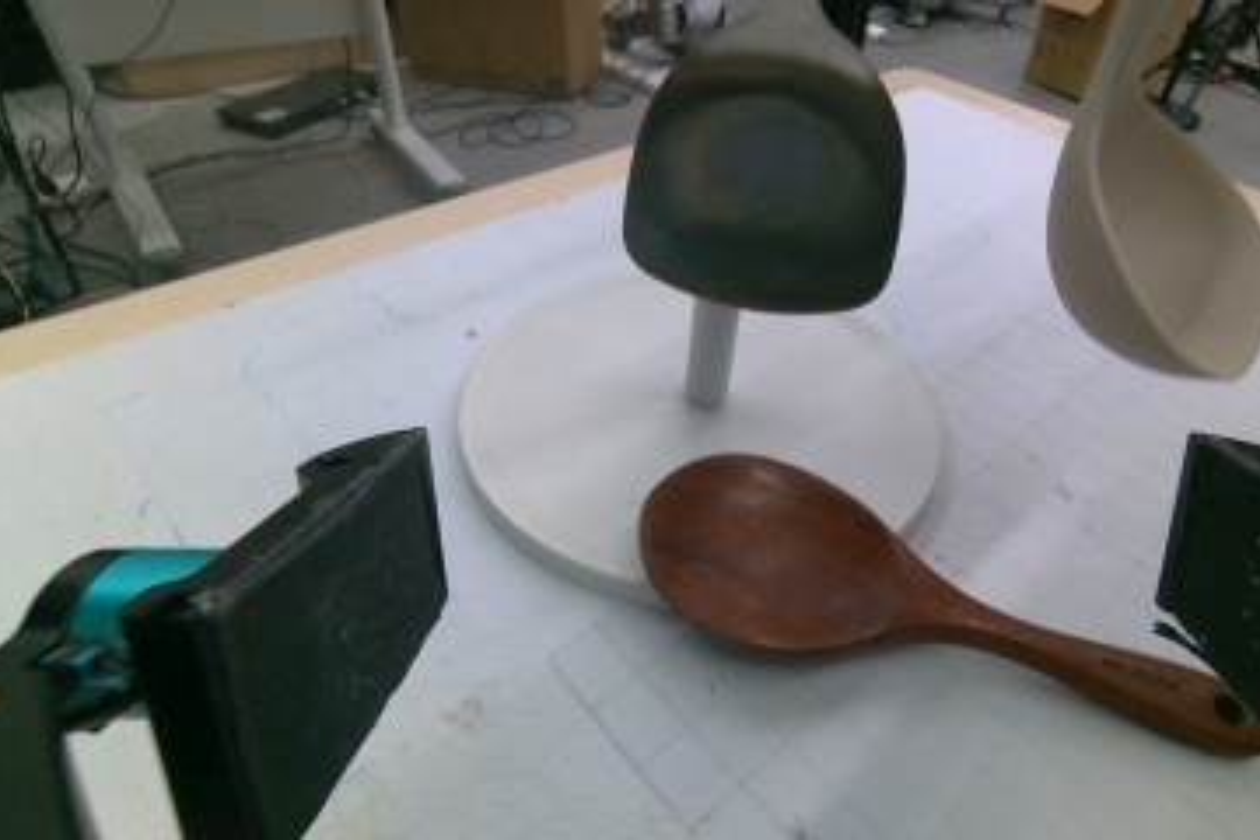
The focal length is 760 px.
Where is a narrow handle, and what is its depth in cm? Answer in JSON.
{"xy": [1163, 694], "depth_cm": 24.0}
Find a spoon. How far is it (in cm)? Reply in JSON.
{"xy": [771, 558], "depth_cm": 26.3}
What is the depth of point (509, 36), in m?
2.181
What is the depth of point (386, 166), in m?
1.828
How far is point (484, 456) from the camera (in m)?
0.299
